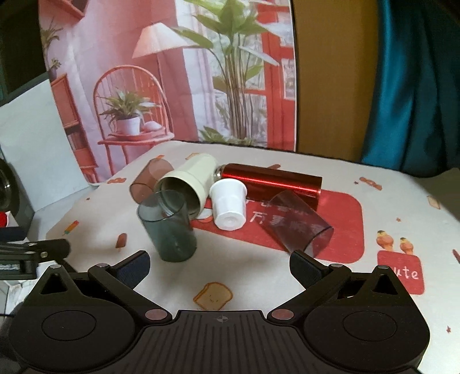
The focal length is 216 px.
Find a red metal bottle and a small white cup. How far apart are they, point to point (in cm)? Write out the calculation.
Red metal bottle: pixel (273, 182), depth ~ 36.0 cm
Small white cup: pixel (228, 206), depth ~ 32.6 cm
Offset across the image ~ 8.7 cm
Depth offset = 36.0 - 32.6 = 3.4 cm
Total distance = sqrt(offset across the image**2 + depth offset**2) = sqrt(8.7**2 + 3.4**2) = 9.3 cm
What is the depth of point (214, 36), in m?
0.566
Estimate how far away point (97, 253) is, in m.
0.338
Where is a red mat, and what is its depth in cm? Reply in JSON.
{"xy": [341, 218], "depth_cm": 33.8}
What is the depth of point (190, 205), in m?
0.399
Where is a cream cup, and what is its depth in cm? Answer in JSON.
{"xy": [187, 181], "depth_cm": 33.0}
